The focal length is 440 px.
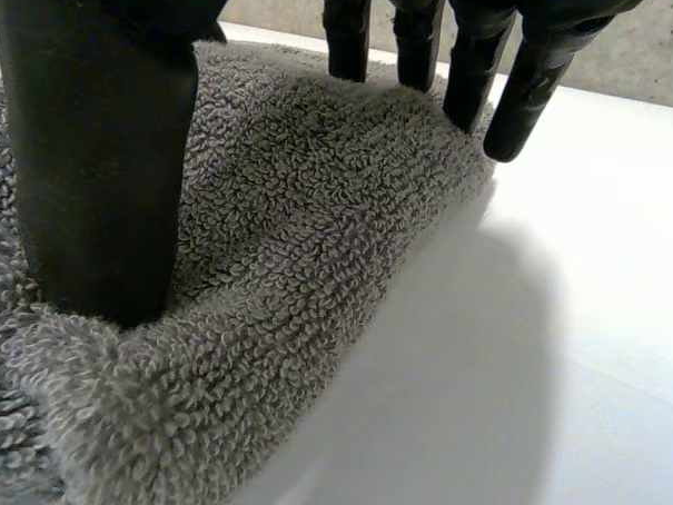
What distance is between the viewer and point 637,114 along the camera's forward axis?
1.464ft

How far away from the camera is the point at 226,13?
32.82 inches

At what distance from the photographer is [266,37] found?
2.415 ft

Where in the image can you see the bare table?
(599, 266)

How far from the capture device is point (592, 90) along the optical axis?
55.4cm

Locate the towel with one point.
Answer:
(310, 245)

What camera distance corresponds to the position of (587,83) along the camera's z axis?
0.554 m
